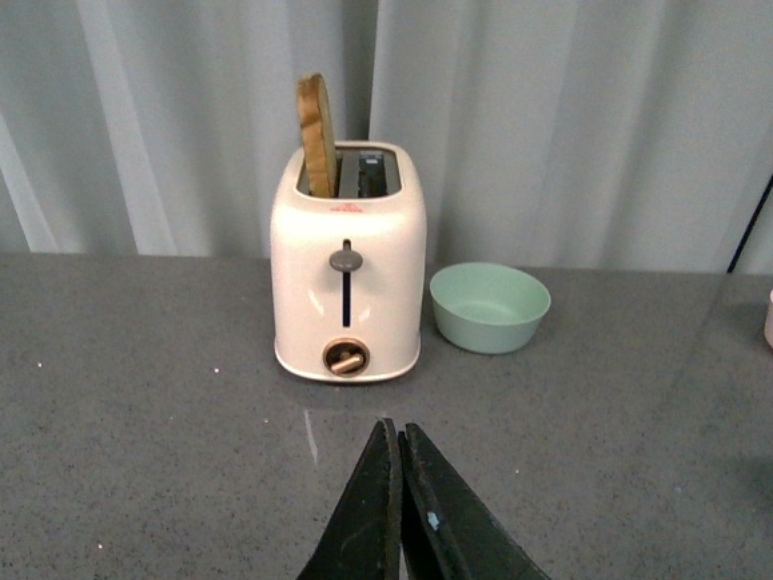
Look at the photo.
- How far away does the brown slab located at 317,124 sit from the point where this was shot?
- 16.9 in
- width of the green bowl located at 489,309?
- 4.5 in
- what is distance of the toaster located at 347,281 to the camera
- 16.1 in
